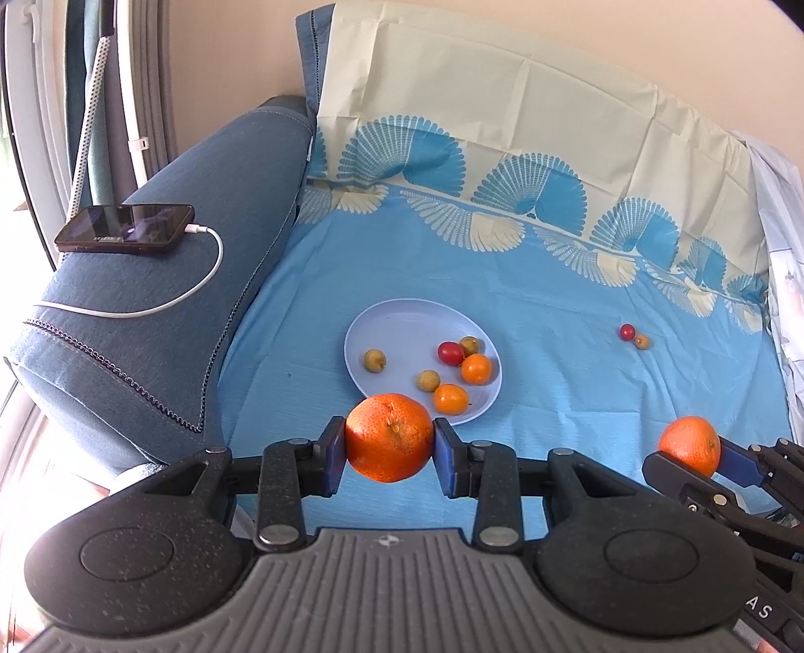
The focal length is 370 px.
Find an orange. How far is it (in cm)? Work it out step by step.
Position in the image: (389, 429)
Endpoints: (387, 394), (391, 481)
Apparent size = √((391 − 387)² + (481 − 394)²) = 87 px
True size ≈ 3.2 cm
Depth = focal length × true size / apparent size = 370 × 3.2 / 87 = 13.6 cm
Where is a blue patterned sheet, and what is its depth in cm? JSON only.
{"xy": [551, 296], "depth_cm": 61.7}
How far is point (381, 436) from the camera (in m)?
0.125
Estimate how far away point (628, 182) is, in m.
0.686
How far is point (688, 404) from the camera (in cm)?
49.4
